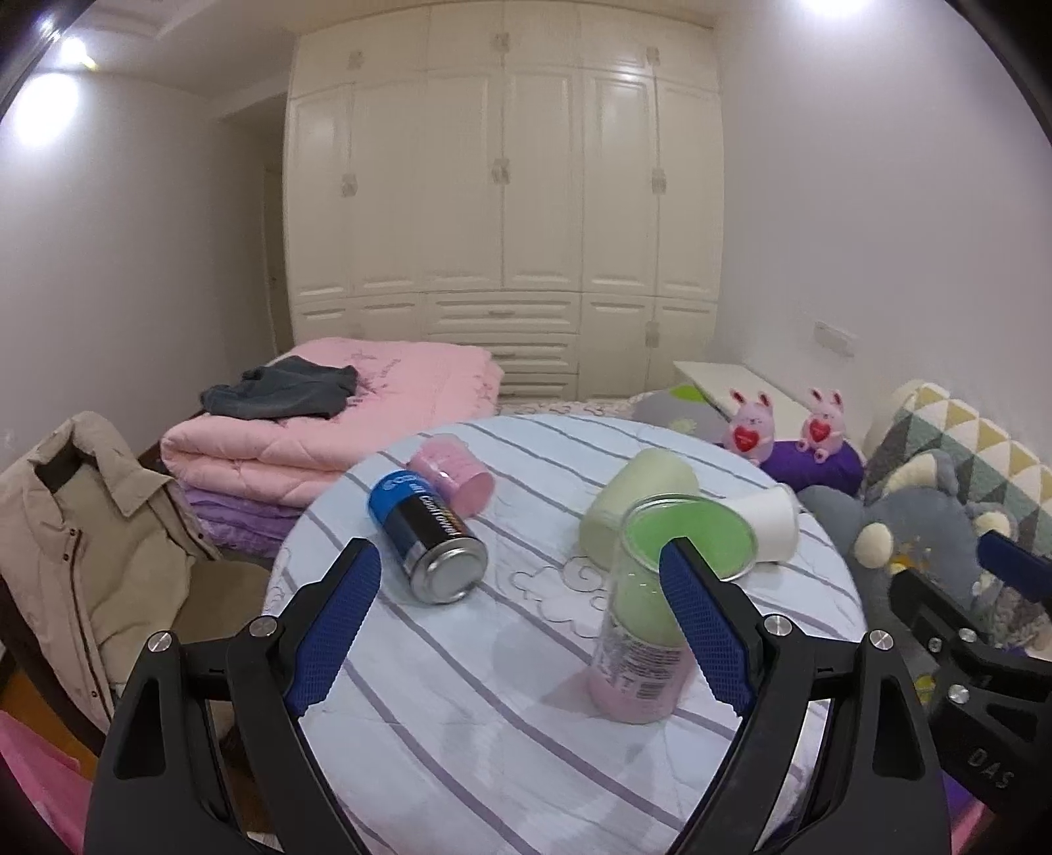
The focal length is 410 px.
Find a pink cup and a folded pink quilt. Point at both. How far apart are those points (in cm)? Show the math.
Pink cup: pixel (454, 467), depth ≈ 37.6 cm
Folded pink quilt: pixel (318, 440), depth ≈ 87.0 cm
Offset in the image plane ≈ 40.7 cm
Depth offset = 87.0 - 37.6 = 49.4 cm
Total distance = √(offset in the image plane² + depth offset²) = √(40.7² + 49.4²) = 64.0 cm
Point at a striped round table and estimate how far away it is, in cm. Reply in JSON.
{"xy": [500, 711], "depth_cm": 20.4}
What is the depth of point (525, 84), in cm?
146.4
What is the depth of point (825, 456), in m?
0.721
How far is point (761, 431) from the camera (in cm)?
69.5
